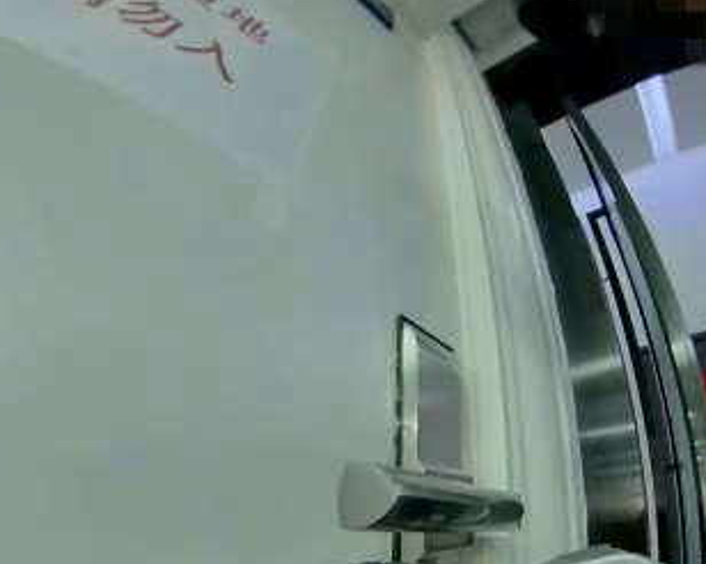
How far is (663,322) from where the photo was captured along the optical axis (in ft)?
1.490

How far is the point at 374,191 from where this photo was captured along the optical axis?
0.294 m

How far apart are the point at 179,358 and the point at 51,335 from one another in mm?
48

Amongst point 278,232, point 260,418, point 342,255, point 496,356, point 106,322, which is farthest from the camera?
point 496,356

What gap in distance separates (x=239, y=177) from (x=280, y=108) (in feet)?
0.282

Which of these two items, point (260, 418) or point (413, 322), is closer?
point (260, 418)

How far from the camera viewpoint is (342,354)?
19.2 centimetres

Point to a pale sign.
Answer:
(138, 14)

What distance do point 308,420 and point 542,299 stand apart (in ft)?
1.033

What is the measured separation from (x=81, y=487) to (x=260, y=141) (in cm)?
20.5

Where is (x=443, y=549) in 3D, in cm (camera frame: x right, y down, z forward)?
(5.4, 15.3, 15.7)

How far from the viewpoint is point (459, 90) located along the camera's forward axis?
1.964 feet

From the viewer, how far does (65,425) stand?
89 millimetres

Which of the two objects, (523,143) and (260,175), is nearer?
(260,175)

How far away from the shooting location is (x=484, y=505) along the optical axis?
112 millimetres

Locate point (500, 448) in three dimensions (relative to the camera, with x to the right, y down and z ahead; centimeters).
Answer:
(11.2, 11.8, 22.2)

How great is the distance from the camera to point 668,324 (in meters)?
0.448

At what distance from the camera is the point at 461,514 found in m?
0.099
